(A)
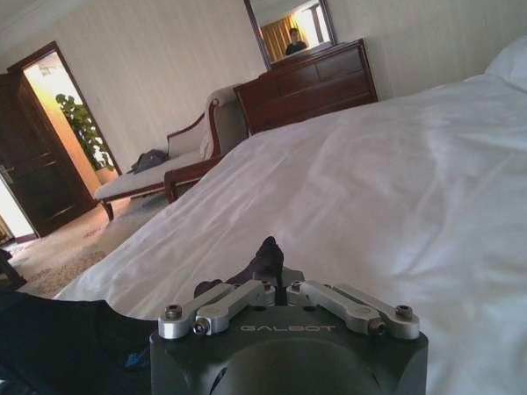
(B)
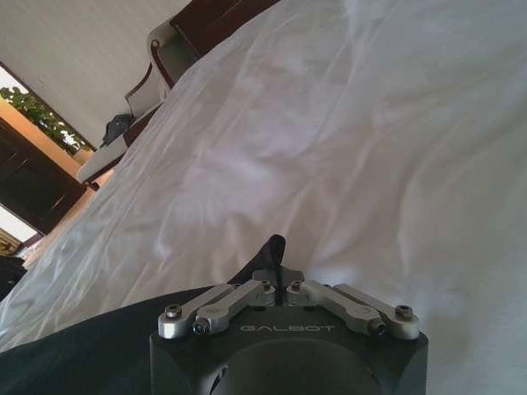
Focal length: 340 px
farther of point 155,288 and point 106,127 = point 106,127
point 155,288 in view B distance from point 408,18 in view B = 41cm
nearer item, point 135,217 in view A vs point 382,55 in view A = point 382,55 in view A
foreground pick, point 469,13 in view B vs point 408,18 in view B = point 469,13 in view B
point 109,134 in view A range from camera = 431cm
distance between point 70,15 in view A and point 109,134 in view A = 137cm
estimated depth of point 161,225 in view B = 44cm
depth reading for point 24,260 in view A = 362cm
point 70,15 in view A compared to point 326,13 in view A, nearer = point 326,13 in view A
